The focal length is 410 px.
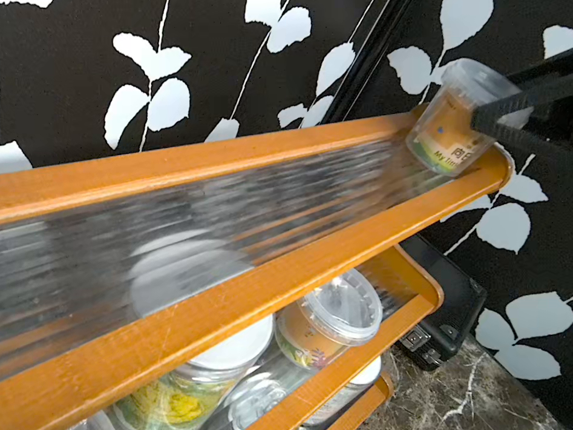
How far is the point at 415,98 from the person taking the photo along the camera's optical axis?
0.85 meters

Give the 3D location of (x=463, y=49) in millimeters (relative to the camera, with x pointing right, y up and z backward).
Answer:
(281, 253, -789)

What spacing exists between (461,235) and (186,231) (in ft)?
2.41

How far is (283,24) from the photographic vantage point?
25.39 inches

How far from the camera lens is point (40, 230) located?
0.15m

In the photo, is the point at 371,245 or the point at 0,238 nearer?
the point at 0,238

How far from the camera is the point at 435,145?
0.37 meters

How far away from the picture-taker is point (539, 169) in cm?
75.1

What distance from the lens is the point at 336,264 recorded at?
22.1 centimetres

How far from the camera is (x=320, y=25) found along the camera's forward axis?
71.3 centimetres

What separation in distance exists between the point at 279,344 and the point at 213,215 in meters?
0.17

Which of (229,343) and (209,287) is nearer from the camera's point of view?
(209,287)

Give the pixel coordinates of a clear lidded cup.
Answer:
(446, 121)

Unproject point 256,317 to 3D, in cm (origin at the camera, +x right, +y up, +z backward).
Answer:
(-1.4, -4.1, -17.4)

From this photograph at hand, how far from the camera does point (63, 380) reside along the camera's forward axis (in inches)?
4.41

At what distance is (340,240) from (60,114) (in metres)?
0.39

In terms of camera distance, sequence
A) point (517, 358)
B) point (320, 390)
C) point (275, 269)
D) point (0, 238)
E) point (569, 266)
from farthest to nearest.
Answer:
point (517, 358), point (569, 266), point (320, 390), point (275, 269), point (0, 238)

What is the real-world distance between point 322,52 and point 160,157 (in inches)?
24.06
